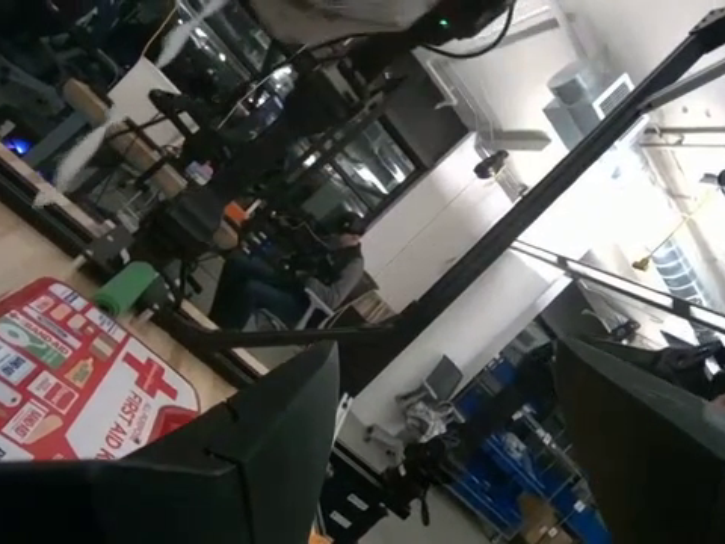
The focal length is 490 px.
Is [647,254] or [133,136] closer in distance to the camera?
[133,136]

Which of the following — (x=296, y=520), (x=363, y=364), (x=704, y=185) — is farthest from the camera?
(x=704, y=185)

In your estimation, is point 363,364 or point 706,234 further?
point 706,234

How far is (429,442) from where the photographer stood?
2.996 feet

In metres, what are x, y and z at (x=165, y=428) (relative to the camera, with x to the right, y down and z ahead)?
(-0.144, 0.115, 0.372)

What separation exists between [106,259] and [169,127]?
1.412 meters

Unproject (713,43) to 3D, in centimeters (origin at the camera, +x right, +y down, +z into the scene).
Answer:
(61.2, -40.0, 79.4)

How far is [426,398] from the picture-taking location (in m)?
4.577

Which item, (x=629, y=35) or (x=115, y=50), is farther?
(x=115, y=50)

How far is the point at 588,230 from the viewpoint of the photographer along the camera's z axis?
11.693 ft

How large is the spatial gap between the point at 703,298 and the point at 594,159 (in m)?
3.102

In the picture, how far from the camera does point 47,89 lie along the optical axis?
3888mm

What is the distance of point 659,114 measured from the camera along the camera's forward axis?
2850mm

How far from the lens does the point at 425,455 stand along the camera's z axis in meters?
0.905

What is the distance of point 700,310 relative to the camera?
2.657 meters

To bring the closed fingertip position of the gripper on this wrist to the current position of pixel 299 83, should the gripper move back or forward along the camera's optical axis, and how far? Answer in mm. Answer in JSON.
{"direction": "forward", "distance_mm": 568}

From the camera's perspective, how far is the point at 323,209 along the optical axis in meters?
4.797

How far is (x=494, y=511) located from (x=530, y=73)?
412.4 cm

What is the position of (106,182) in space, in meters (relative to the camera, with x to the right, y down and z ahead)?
(-1.286, -0.453, 2.596)

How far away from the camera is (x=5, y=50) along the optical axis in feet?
12.546

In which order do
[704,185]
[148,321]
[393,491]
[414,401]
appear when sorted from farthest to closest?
[414,401] → [704,185] → [393,491] → [148,321]

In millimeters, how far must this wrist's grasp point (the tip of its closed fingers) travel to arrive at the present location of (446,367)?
4702

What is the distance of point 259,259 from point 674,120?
8.634 feet

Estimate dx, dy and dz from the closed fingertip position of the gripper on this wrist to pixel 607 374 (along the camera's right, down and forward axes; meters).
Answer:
(0.023, -0.002, -0.026)

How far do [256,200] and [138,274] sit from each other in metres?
2.037

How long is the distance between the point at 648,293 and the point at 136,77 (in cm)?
306.7

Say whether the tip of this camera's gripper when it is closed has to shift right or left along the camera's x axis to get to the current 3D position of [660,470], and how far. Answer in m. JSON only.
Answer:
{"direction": "right", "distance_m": 0.022}
